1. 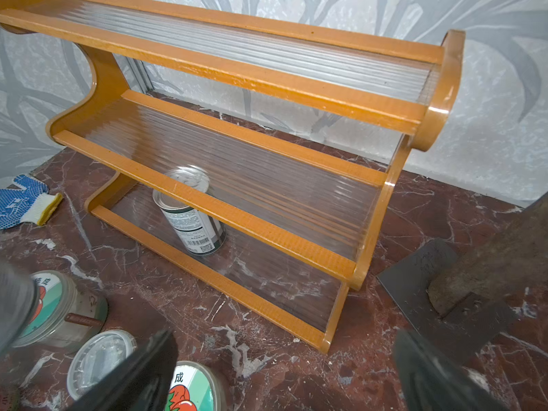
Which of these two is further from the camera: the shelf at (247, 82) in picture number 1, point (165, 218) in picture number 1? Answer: Farther: point (165, 218) in picture number 1
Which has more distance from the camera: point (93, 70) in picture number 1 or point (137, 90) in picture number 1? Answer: That's point (137, 90) in picture number 1.
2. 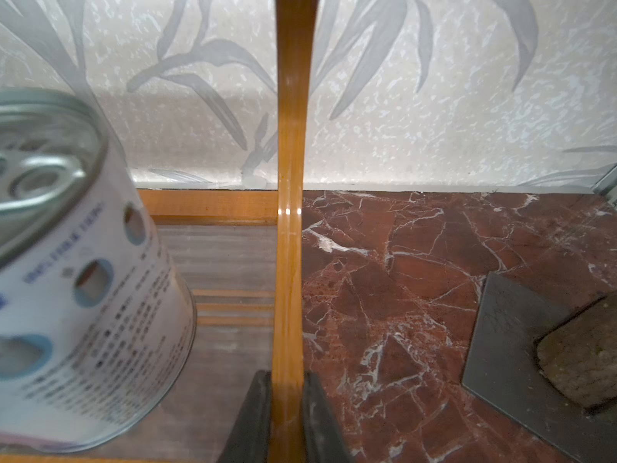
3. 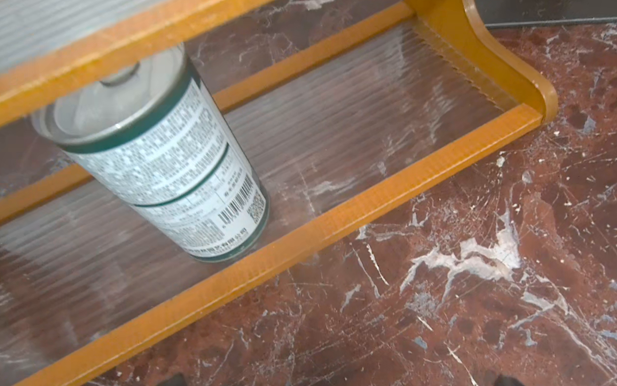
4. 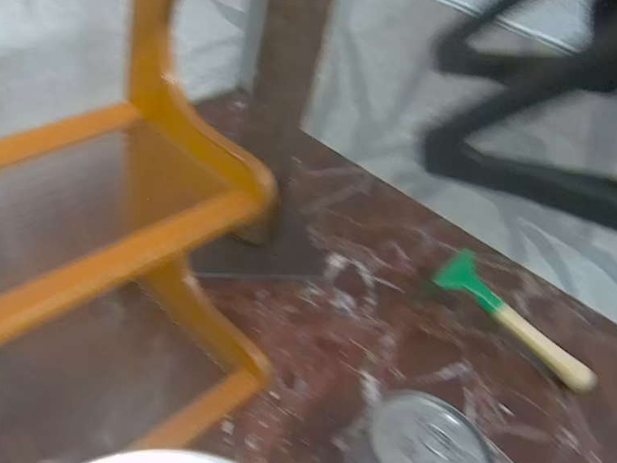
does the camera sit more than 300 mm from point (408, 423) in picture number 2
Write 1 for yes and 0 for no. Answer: 0
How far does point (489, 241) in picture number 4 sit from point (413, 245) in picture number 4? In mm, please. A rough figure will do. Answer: ~157 mm
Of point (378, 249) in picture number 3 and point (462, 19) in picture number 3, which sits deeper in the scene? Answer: Looks like point (462, 19) in picture number 3.
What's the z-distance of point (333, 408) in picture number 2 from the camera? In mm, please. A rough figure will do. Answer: Depth: 233 mm.
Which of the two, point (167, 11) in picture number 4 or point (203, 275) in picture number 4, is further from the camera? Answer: It's point (203, 275) in picture number 4.
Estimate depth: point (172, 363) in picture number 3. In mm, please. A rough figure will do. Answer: Point (172, 363) in picture number 3 sits about 229 mm away.
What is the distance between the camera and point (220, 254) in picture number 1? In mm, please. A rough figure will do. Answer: It's about 414 mm away.
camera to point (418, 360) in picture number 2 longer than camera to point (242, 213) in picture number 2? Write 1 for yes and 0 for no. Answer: 1
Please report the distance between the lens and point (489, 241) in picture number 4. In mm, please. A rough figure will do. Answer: 778 mm, roughly.
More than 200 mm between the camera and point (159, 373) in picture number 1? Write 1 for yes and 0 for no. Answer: 0
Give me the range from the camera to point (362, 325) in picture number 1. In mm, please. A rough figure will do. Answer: I'd say 336 mm.
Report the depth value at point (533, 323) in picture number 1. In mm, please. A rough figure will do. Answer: Close to 319 mm.
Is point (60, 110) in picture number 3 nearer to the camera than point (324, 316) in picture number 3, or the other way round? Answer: Going with point (60, 110) in picture number 3.
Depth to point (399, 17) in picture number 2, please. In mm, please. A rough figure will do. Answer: It's 308 mm away.
